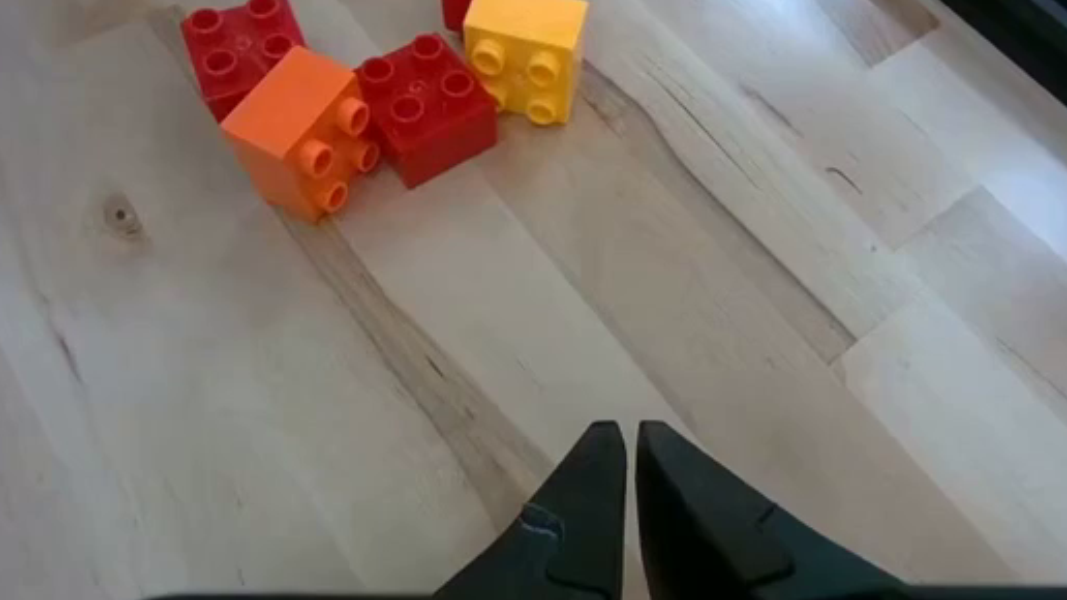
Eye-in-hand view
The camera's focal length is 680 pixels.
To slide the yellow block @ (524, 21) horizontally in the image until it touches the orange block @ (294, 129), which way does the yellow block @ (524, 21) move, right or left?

left

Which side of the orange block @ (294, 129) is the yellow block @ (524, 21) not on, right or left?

left

